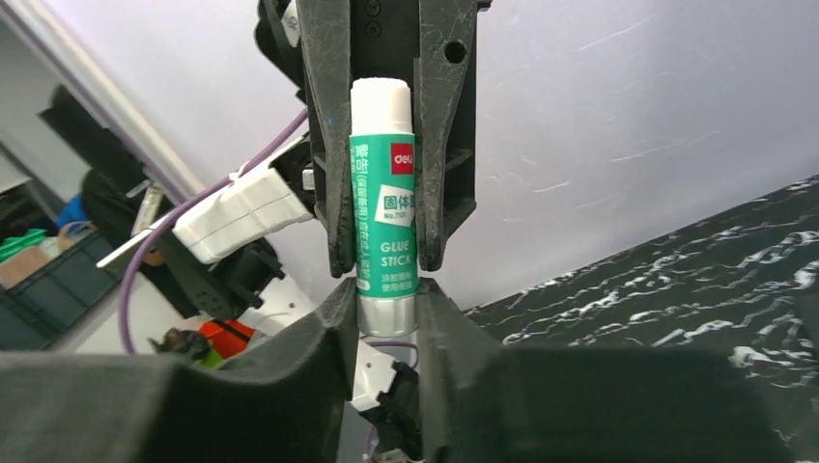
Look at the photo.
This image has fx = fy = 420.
the green-and-white label at pixel (382, 153) len (inches) = 1.9
the small white cap at pixel (380, 94) depth (inches) = 4.6
the green-and-white label at pixel (382, 153) grip opening (inches) = 0.7
the small white cap at pixel (380, 94) width estimate (inches) = 0.7
point-to-point distance the green-and-white label at pixel (382, 153)–the small white cap at pixel (380, 94) (inches) = 0.7
